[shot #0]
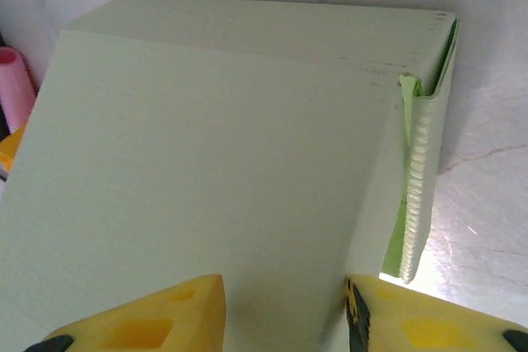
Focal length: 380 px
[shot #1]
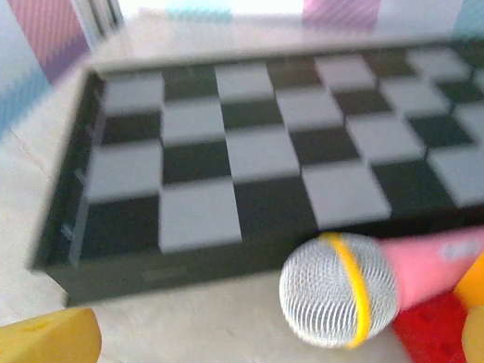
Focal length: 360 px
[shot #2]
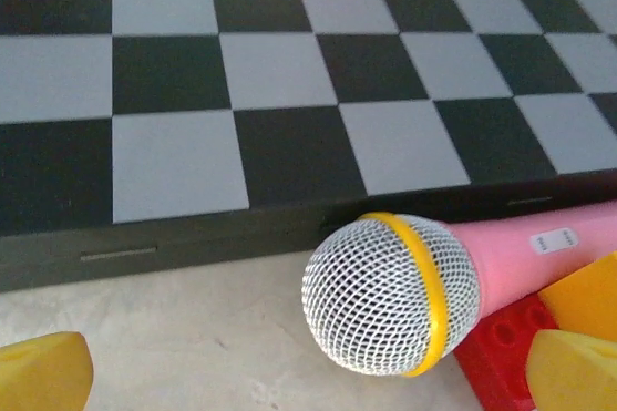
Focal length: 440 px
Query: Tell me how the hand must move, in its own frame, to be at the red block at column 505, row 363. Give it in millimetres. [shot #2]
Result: 67 to the right, then 44 down, then 38 forward
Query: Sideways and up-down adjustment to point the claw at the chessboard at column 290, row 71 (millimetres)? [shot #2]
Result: 6 to the left, then 41 up
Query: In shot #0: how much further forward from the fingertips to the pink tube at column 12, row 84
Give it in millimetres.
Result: 217
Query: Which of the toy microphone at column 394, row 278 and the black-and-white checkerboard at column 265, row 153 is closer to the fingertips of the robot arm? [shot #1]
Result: toy microphone
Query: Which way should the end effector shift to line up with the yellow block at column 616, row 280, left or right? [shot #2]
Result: right
